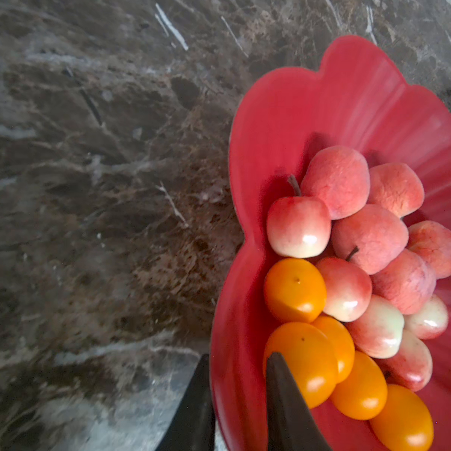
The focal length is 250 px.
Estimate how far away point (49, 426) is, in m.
0.10
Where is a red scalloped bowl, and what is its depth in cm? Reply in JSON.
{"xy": [353, 104], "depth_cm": 16.2}
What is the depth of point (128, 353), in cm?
11.3
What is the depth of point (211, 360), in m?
0.08
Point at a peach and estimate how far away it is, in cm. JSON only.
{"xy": [335, 180], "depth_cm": 14.1}
